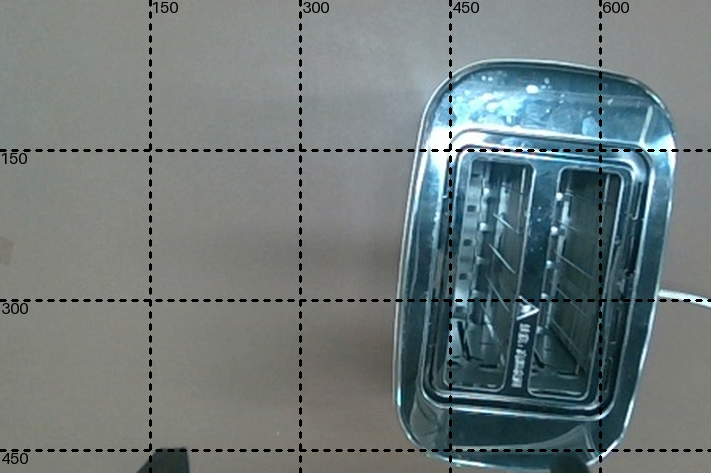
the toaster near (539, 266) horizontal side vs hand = right
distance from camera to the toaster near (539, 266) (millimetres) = 364
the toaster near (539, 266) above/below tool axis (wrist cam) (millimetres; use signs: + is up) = 23
